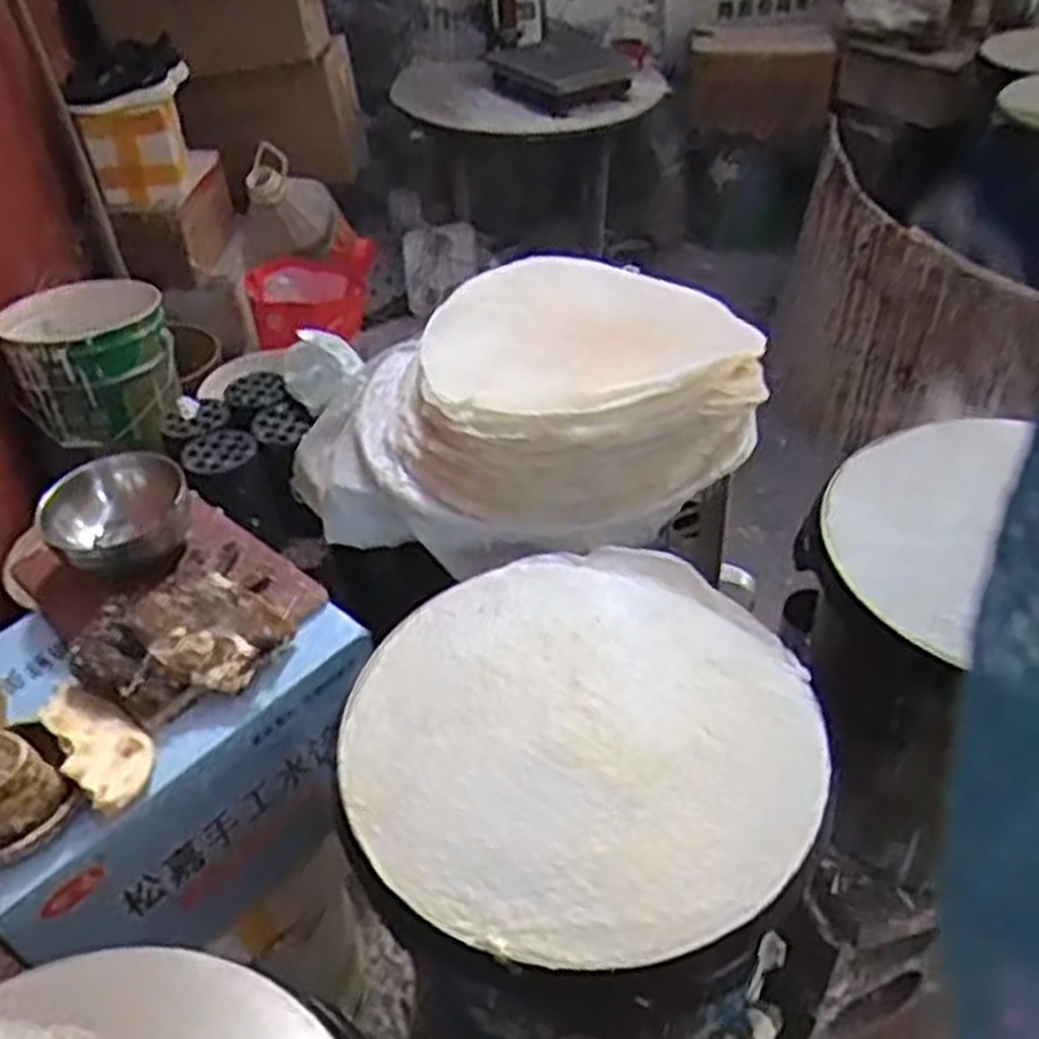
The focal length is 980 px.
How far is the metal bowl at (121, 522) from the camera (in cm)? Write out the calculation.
Endpoints: (34, 514), (190, 513)
Actual span ≈ 16.1 cm
Span in the image = √((190 - 34)² + (514 - 513)²) = 156 px
Distance = focal length × actual span / span in the image = 980 × 16.1 / 156 = 101.1 cm
